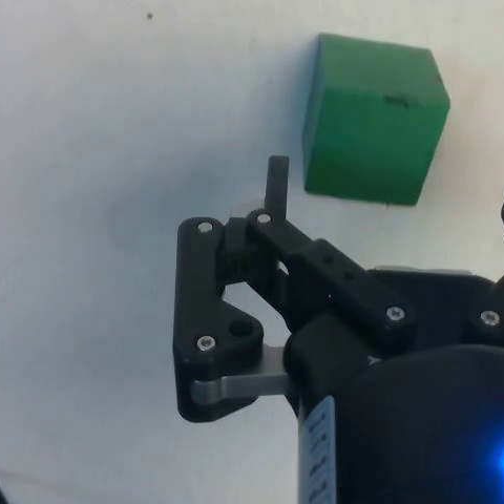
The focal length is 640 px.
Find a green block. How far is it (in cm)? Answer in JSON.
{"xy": [372, 117], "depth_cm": 24.8}
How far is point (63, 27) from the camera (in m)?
0.277
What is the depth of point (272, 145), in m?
0.315
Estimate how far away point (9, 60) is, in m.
0.286
